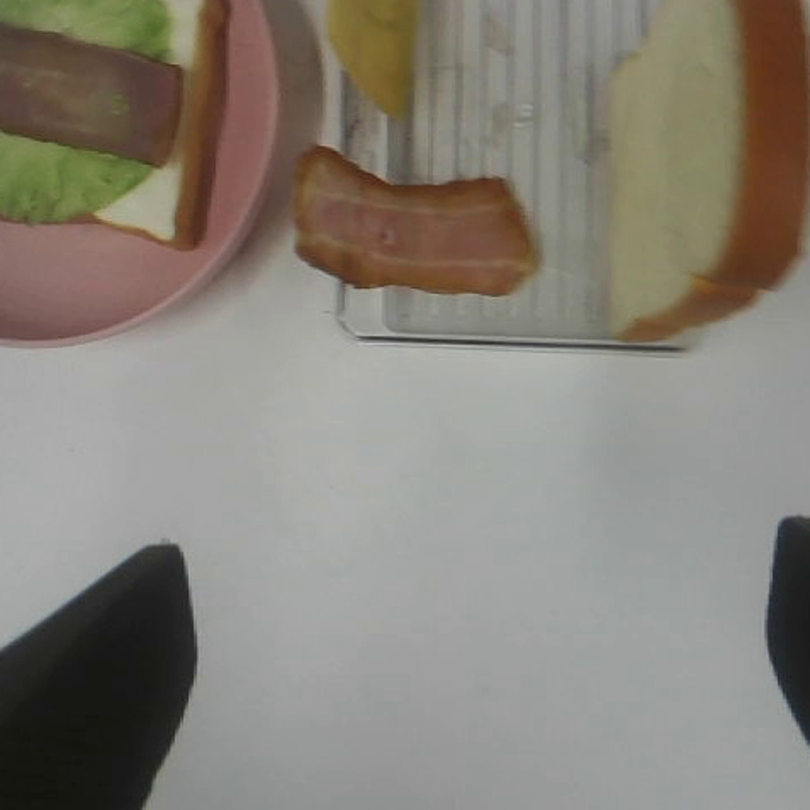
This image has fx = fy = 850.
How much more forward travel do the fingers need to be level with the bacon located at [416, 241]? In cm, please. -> 24.1 cm
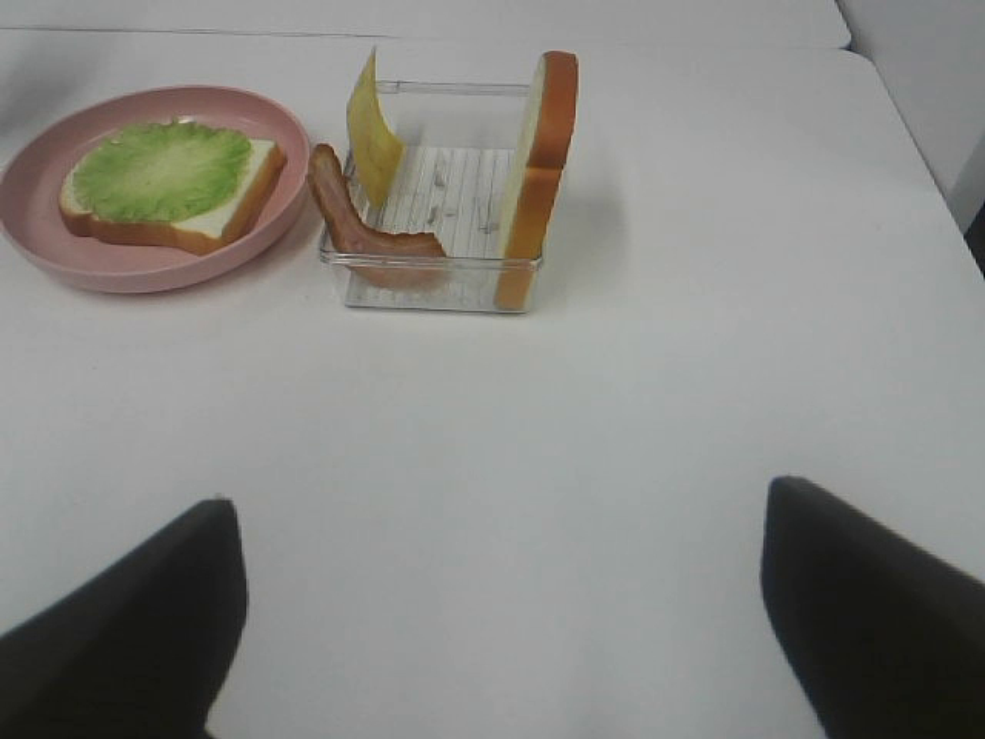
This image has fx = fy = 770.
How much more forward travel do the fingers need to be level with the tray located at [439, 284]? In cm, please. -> 33.9 cm
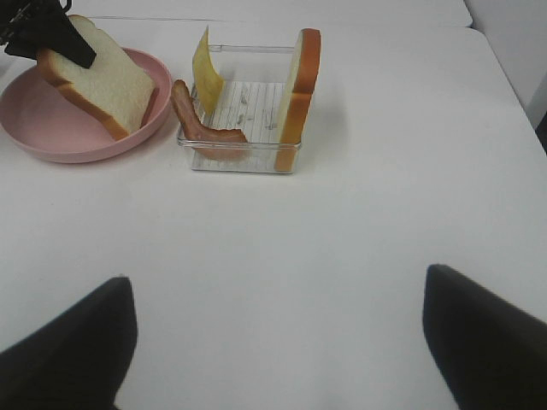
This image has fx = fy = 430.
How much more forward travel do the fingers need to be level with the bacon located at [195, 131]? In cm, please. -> 34.5 cm
